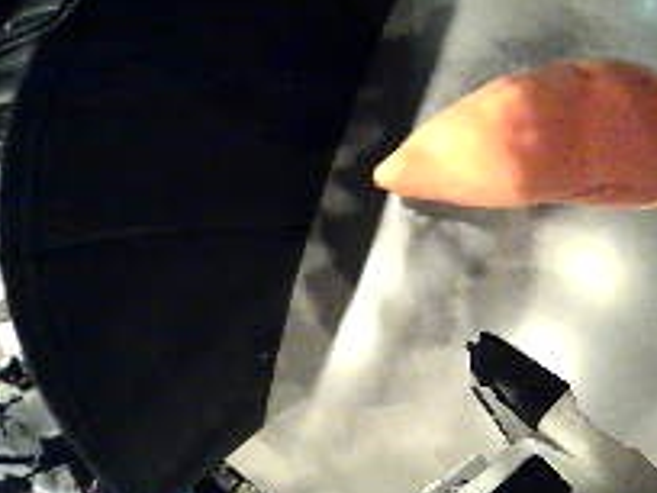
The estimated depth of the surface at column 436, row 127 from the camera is 7.4 centimeters.
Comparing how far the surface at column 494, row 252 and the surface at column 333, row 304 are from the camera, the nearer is the surface at column 494, row 252.
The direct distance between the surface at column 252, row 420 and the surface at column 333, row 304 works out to 12.9 centimeters.
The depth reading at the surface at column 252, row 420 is 16.6 centimeters.
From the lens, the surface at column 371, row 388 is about 13.5 centimeters away.
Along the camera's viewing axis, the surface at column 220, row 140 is 7.4 centimeters out.
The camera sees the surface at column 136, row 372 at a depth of 6.6 centimeters.
